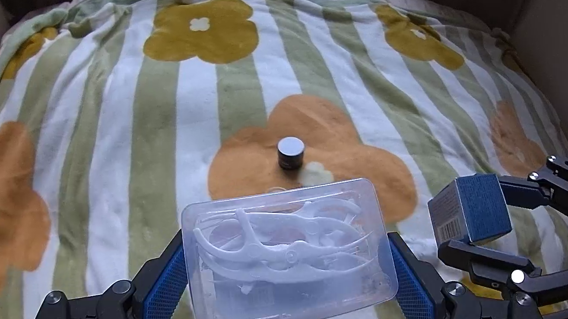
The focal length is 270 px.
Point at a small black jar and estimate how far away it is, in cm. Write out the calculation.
Pixel: (291, 153)
Edges: (290, 136), (290, 171)
Apparent size = 171 - 136 = 35 px
Physical size ≈ 4.6 cm
Depth = focal length · physical size / apparent size = 270 · 4.6 / 35 = 35.5 cm
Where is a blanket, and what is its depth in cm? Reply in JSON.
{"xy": [95, 116], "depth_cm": 33.4}
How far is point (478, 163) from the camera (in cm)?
39.8
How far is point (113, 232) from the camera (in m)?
0.275
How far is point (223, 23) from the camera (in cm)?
50.0
